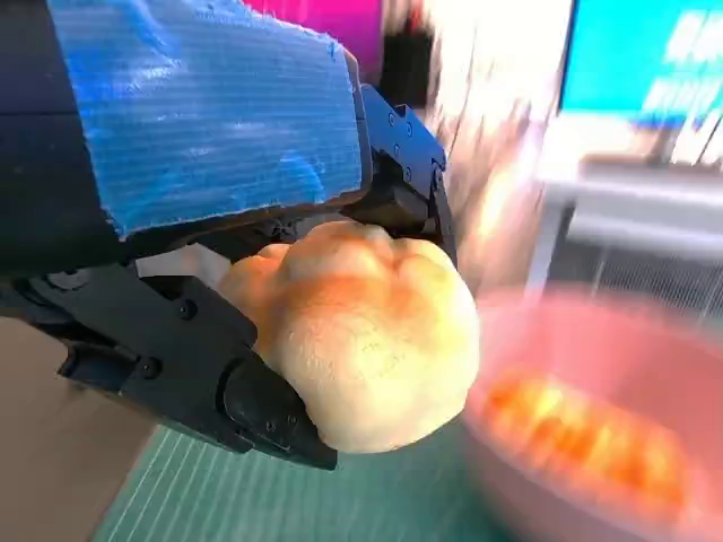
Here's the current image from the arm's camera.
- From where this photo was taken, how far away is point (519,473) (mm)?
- 190 mm.
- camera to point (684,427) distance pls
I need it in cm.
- 27.9 cm.
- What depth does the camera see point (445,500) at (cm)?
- 27.2 cm.
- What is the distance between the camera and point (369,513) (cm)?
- 26.1 cm.
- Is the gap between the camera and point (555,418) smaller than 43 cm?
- Yes.
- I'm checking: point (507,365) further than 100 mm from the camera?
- Yes.
